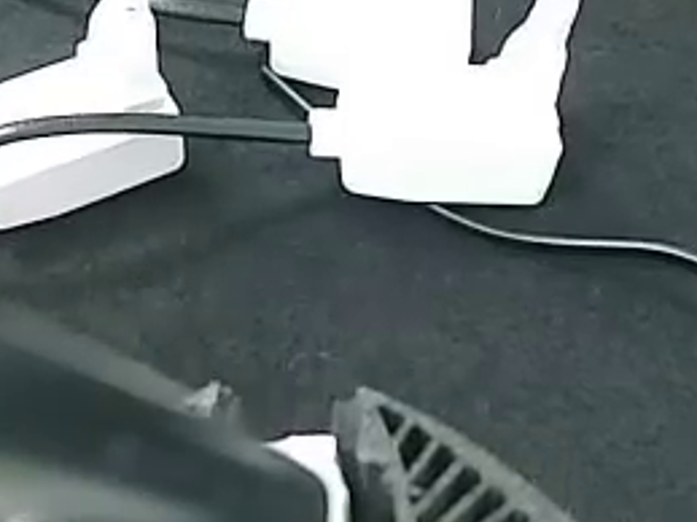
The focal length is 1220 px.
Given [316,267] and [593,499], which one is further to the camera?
[316,267]

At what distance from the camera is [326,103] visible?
29.9 cm

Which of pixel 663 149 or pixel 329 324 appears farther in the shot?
pixel 663 149

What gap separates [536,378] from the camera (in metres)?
0.260

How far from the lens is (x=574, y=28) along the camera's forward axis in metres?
0.315

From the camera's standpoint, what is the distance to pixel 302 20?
11.60 inches

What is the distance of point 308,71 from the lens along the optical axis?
11.87 inches

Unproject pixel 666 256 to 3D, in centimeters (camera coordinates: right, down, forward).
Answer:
(7.2, -0.1, 27.7)

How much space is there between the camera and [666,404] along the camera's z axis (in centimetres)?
25.7

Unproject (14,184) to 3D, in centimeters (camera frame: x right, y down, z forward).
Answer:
(-7.2, -1.7, 26.6)

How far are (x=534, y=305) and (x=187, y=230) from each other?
8.0 centimetres

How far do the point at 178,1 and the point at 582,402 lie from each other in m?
0.144

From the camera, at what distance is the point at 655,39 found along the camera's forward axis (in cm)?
31.3

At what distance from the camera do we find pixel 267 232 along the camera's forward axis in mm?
279

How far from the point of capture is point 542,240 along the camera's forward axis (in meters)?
0.276

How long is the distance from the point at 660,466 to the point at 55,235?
14.1 centimetres

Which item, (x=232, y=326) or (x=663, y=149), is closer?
(x=232, y=326)

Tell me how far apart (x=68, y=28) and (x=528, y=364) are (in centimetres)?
14.5

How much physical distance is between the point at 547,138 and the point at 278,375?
0.263ft

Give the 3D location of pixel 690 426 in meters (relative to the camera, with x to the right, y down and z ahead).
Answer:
(0.071, 0.034, 0.255)

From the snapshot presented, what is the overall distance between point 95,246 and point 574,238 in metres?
0.109
